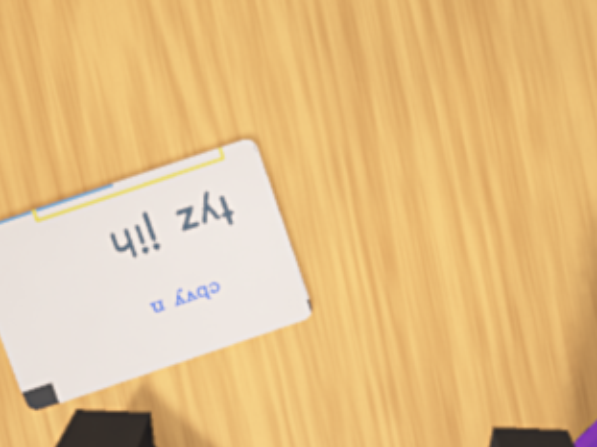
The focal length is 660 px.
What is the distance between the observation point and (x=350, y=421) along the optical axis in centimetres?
18.7

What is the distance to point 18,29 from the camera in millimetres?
191

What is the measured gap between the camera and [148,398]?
188 millimetres

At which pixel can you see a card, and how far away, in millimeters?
[139,275], 188 millimeters

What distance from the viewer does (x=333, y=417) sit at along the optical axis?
18.8 cm

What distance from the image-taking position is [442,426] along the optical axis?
0.187 m

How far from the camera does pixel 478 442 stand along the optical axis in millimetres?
187

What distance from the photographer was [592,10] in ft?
0.622

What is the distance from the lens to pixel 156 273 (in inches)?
7.42
